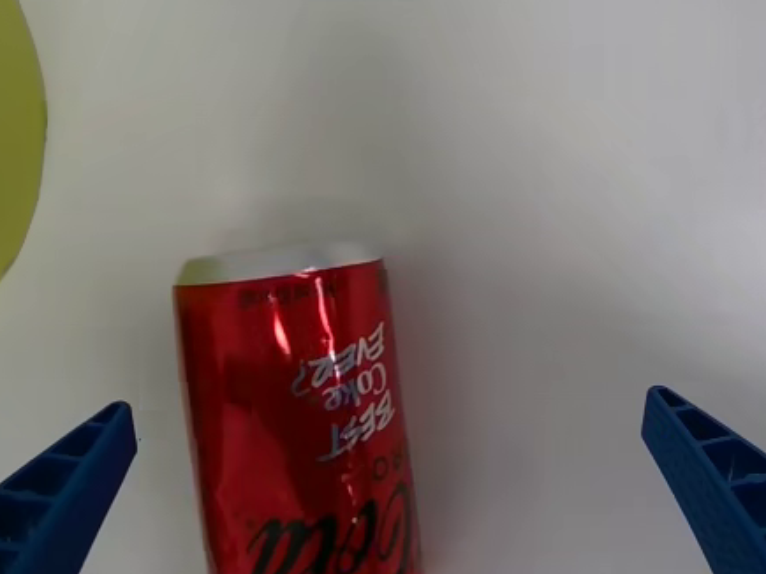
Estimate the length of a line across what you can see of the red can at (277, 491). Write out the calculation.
True size ≈ 4.8 cm
Endpoints: (201, 501), (411, 474)
Size in the image = √((411 − 201)² + (501 − 474)²) = 212 px
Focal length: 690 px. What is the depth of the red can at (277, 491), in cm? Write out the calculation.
Distance from the camera = focal length × true size / size in the image = 690 × 4.8 / 212 = 15.6 cm
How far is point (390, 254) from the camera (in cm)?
19.3
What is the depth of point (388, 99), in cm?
19.2
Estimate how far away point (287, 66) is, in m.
0.201
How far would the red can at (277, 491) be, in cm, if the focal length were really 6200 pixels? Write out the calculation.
Distance from the camera = focal length × true size / size in the image = 6200 × 4.8 / 212 = 140.4 cm
